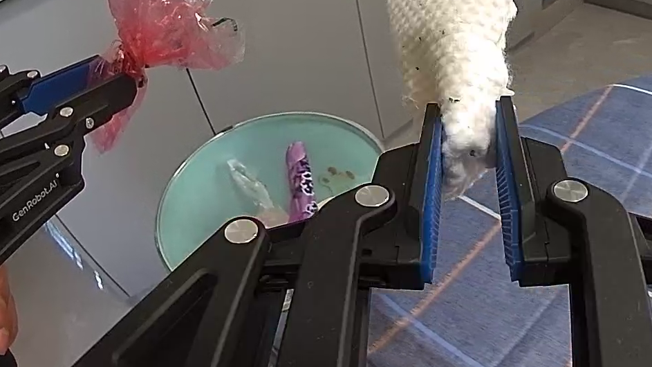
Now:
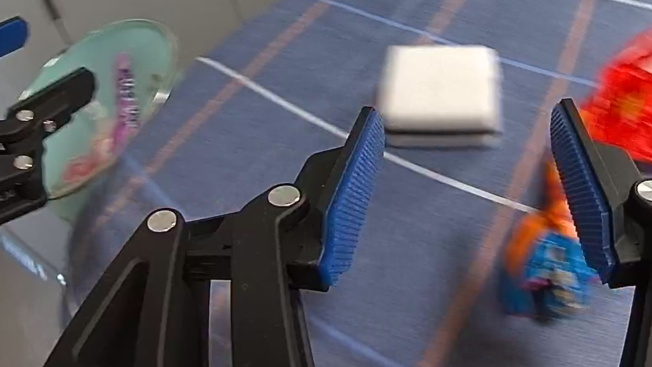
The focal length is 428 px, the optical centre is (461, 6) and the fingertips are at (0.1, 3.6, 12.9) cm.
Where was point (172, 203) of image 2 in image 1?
[453, 344]
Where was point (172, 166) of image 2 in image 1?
[443, 309]
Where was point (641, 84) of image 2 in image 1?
out of view
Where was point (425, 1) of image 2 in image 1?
out of view
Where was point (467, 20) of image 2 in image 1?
out of view
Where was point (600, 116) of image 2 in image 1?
out of view
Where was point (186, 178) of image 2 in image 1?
[462, 321]
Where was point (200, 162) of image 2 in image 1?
[475, 305]
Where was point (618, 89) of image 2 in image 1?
out of view
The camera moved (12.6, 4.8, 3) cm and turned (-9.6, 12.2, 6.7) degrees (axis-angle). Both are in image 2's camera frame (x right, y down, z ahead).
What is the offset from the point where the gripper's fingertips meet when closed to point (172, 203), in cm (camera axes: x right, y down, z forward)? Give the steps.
Match in image 1: (453, 344)
Lens distortion: too large to triangulate
Estimated depth ≈ 16.9 cm
Right of the camera ≈ -15.2 cm
Down from the camera ≈ 10.4 cm
Offset = (right, down, depth) - fingertips = (-15.2, 10.4, 16.9) - (0.1, 3.6, 12.9) = (-15.3, 6.8, 4.0) cm
Would the fingertips close on that exact spot? no
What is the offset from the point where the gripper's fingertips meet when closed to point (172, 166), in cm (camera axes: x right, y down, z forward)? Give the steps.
Match in image 1: (443, 309)
Lens distortion: too large to triangulate
Estimated depth ≈ 18.8 cm
Right of the camera ≈ -16.3 cm
Down from the camera ≈ 9.0 cm
Offset = (right, down, depth) - fingertips = (-16.3, 9.0, 18.8) - (0.1, 3.6, 12.9) = (-16.4, 5.4, 5.9) cm
Would the fingertips close on that exact spot? no
